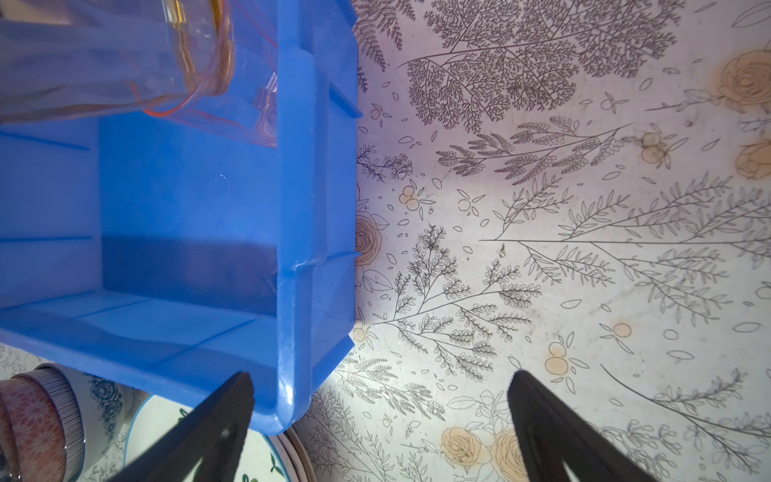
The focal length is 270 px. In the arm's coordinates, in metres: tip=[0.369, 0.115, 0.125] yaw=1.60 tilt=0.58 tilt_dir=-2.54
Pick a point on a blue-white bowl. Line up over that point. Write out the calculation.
Blue-white bowl: at (105, 401)
Where the gripper would land: (429, 309)
Offset right in the image ≈ -0.330 m
Offset up in the image ≈ -0.107 m
Image right, in the arm's axes = (cos(yaw), sin(yaw)) = (cos(1.60), sin(1.60)) = (-0.029, 1.000)
Image up, in the arm's axes = (-sin(yaw), cos(yaw)) = (-1.000, -0.029)
Move = offset right × image right + offset up × image up = -0.330 × (-0.029, 1.000) + (-0.107) × (-1.000, -0.029) = (0.117, -0.327) m
Goal = tip + move = (0.369, 0.115) + (0.117, -0.327) = (0.486, -0.212) m
Length of the move = √(0.117² + (-0.327)²) = 0.347 m
Lined up already (within 0.02 m)? 0.347 ≥ 0.02, so no
